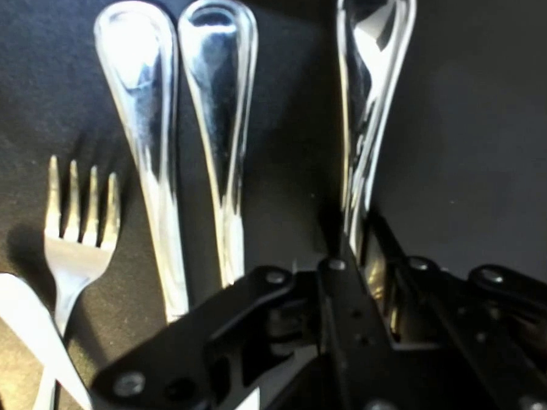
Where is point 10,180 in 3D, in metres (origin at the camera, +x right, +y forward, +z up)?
(-0.089, 0.153, 0.008)

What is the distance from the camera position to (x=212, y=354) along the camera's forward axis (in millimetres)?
95

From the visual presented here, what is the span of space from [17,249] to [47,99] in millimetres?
61

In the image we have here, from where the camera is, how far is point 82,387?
0.652 ft

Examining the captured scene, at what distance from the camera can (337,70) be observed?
0.466 ft

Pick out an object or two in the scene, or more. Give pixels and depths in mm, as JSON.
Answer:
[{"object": "knife", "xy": [367, 110], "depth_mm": 146}]

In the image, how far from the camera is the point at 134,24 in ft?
0.42

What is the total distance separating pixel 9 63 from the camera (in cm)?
13.4

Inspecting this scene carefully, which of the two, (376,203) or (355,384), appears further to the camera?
(376,203)

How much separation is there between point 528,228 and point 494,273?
0.07 meters

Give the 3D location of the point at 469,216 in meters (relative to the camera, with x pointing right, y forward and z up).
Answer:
(0.076, 0.174, -0.004)

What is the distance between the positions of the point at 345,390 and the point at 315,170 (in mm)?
96

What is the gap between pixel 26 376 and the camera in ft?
0.65

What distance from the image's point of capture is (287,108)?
0.15 metres

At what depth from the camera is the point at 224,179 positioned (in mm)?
154

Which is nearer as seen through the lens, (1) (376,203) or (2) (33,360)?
(1) (376,203)

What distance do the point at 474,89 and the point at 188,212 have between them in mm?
107

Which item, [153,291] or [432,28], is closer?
[432,28]
